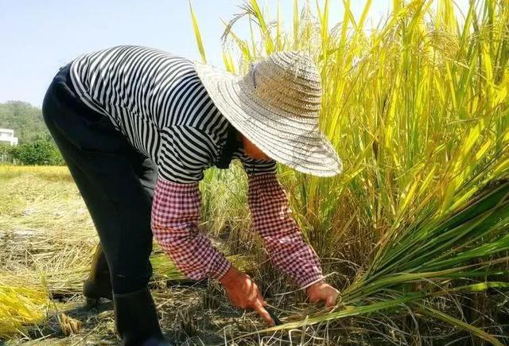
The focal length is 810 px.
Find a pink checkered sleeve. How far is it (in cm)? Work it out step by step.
Pixel: (281, 231)
Opposite edges: (253, 175), (309, 285)
Size in pixels = √((309 − 253)² + (285 − 175)²) = 123 px
True size ≈ 36.0 cm
Depth = focal length × true size / size in pixels = 810 × 36.0 / 123 = 237.1 cm
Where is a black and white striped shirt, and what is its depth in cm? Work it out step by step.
Pixel: (158, 109)
Opposite edges: (82, 55), (265, 173)
Size in pixels = √((265 − 82)² + (173 − 55)²) = 218 px
True size ≈ 58.5 cm
Depth = focal length × true size / size in pixels = 810 × 58.5 / 218 = 217.4 cm
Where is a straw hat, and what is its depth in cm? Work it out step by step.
Pixel: (276, 109)
Opposite edges: (195, 61), (341, 169)
Size in pixels = √((341 − 195)² + (169 − 61)²) = 182 px
True size ≈ 46.7 cm
Depth = focal length × true size / size in pixels = 810 × 46.7 / 182 = 207.8 cm
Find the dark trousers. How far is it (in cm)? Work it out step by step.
Pixel: (106, 181)
Opposite edges: (60, 70), (145, 286)
Size in pixels = √((145 − 60)² + (286 − 70)²) = 232 px
True size ≈ 66.4 cm
Depth = focal length × true size / size in pixels = 810 × 66.4 / 232 = 231.8 cm
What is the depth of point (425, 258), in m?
2.111
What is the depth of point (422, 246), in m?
2.087
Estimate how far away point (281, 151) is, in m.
2.022
